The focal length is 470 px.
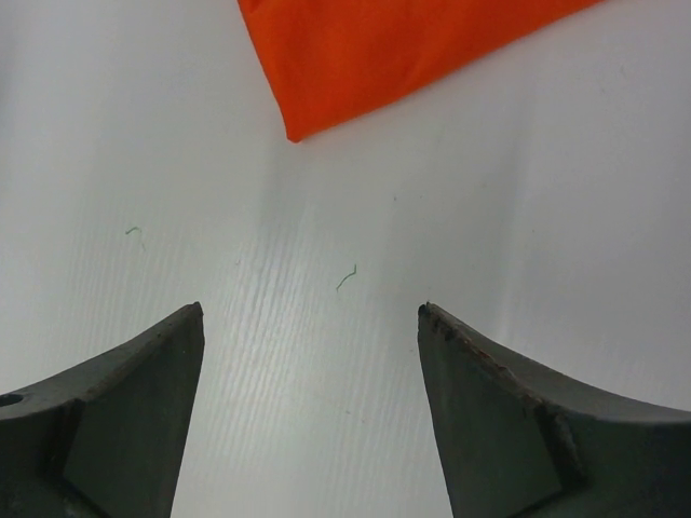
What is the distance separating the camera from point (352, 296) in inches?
9.84

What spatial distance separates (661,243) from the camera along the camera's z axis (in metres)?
0.223

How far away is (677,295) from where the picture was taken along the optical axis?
0.221 meters

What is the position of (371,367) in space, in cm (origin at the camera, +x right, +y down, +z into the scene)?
(1.4, 5.7, 24.8)

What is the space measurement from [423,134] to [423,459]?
0.167m

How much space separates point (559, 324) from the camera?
0.231 meters

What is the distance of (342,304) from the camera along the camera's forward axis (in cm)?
25.1

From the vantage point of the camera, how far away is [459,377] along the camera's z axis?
0.350 ft

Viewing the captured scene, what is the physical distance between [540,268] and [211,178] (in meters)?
0.183

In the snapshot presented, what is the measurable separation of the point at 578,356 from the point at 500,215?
0.252 ft

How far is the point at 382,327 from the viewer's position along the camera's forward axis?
9.72 inches

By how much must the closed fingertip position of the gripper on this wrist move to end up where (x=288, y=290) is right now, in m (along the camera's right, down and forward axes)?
(-0.020, 0.000, 0.108)

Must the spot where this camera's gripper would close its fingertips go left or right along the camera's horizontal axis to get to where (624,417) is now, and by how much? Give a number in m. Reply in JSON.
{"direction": "right", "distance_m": 0.048}

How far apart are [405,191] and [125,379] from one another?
0.185 m

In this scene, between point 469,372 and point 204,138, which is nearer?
point 469,372

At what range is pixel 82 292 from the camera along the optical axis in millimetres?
282

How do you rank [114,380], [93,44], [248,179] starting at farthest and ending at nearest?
[93,44] > [248,179] > [114,380]

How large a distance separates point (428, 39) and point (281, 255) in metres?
0.132

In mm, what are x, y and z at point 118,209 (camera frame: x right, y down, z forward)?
(-140, -30, 278)

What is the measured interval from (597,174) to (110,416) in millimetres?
229

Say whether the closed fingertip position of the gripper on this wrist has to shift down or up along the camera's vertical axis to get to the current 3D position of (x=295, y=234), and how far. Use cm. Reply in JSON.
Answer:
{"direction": "up", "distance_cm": 3.1}

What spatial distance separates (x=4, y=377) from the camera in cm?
29.3

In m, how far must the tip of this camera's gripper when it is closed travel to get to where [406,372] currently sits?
0.113

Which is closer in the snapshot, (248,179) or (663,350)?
(663,350)

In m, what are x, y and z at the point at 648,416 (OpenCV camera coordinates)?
(0.041, 0.021, 0.066)

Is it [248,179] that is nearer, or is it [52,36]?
[248,179]

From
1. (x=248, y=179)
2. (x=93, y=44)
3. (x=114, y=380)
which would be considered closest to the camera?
(x=114, y=380)
